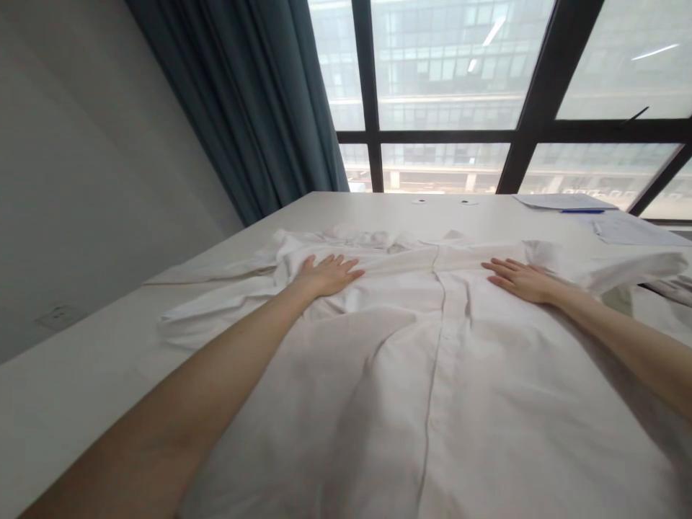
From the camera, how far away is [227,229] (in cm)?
158.5

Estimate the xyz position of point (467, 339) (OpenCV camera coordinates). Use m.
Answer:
(0.157, 0.140, 0.267)

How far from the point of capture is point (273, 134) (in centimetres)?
119.4

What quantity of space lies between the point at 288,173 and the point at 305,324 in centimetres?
128.2

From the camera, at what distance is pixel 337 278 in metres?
0.401

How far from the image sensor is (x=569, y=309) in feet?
0.833

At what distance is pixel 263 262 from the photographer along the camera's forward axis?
52.6cm

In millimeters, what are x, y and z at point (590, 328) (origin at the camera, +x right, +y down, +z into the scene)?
(310, 119, 223)

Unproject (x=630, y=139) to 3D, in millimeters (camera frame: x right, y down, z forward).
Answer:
(1475, -849, 854)

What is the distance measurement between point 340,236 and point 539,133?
126.3cm

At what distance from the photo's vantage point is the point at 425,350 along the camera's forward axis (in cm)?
26.5

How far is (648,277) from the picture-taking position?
0.244 metres

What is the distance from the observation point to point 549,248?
0.381 metres

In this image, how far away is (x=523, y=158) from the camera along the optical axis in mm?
997

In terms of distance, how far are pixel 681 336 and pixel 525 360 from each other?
0.230m

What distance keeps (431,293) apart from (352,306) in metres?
0.130

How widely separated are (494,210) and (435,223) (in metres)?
0.266
